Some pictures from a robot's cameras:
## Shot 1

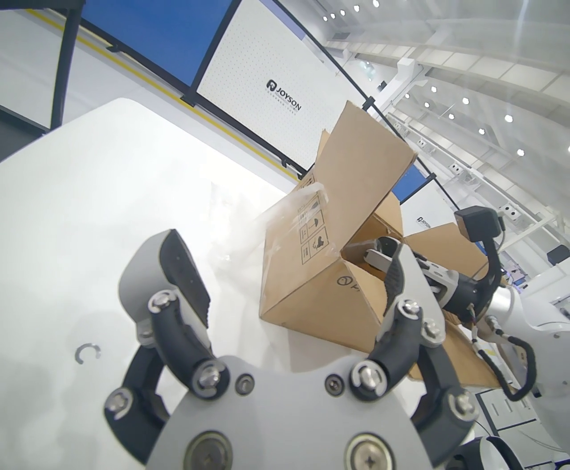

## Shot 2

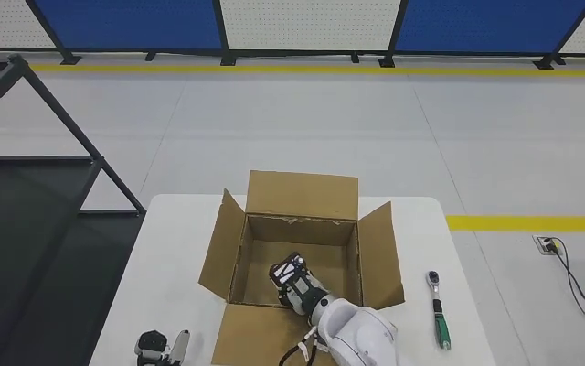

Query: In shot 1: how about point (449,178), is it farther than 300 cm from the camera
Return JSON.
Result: {"answer": true}
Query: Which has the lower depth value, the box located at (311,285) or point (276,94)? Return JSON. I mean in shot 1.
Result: {"answer": "box located at (311,285)"}
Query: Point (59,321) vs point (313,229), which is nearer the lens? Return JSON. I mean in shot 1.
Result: {"answer": "point (59,321)"}
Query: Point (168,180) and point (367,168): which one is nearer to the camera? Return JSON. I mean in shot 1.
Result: {"answer": "point (367,168)"}
